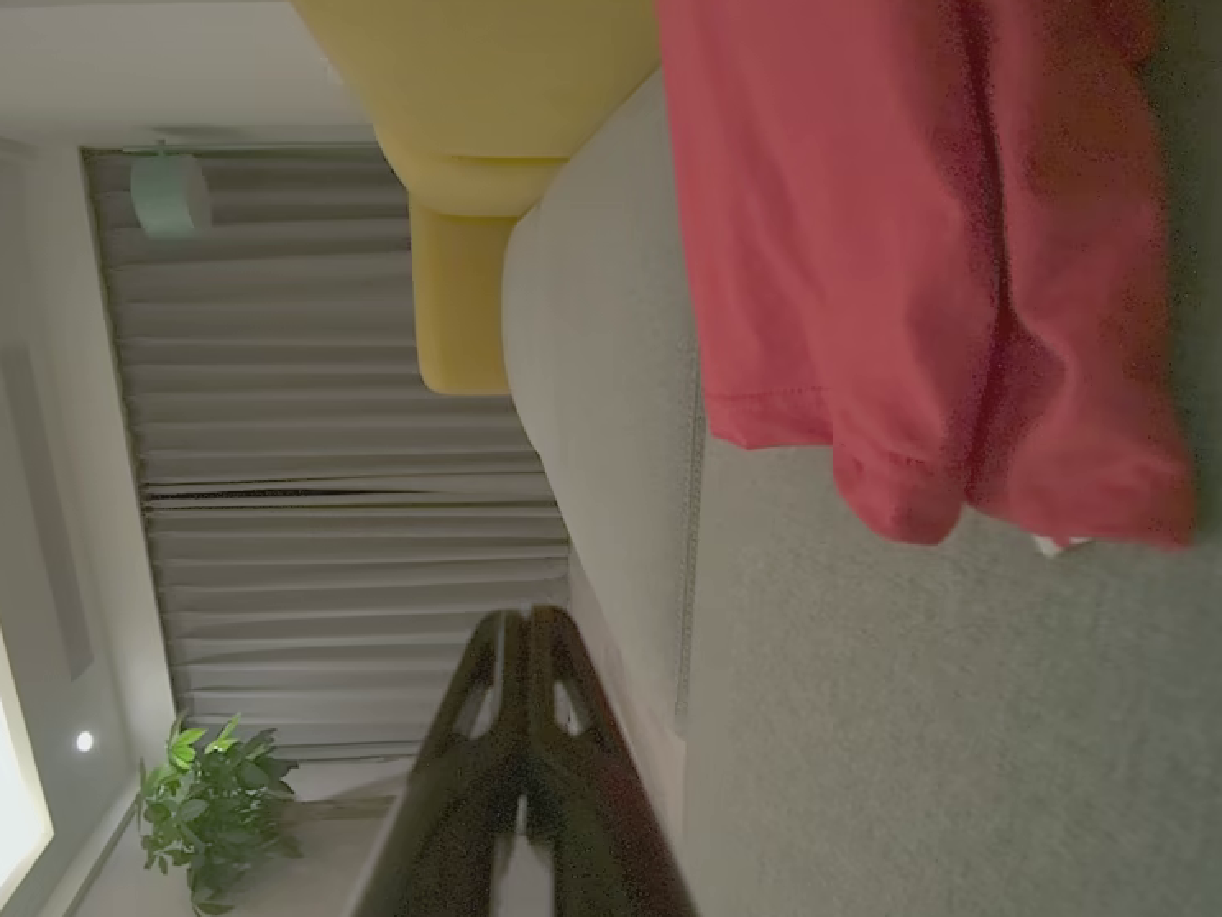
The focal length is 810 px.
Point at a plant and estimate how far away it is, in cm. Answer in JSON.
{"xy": [214, 794], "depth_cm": 335.5}
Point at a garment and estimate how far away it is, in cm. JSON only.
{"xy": [915, 140], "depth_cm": 12.9}
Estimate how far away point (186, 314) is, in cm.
347.7
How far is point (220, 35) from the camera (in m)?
1.728
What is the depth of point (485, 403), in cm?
368.0
